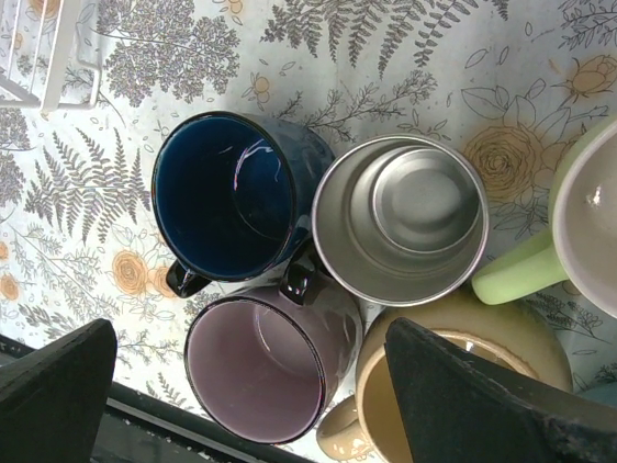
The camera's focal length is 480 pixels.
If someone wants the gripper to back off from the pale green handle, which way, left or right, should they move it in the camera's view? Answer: left
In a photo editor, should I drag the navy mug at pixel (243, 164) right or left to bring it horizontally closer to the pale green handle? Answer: right
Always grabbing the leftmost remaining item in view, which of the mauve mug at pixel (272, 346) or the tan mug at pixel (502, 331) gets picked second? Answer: the tan mug
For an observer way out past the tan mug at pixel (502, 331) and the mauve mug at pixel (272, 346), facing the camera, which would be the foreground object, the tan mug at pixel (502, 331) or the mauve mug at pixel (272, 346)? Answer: the mauve mug
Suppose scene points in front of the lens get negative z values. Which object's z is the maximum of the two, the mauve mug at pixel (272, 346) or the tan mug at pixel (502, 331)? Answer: the tan mug
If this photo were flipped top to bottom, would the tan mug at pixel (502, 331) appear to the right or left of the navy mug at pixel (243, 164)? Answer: right
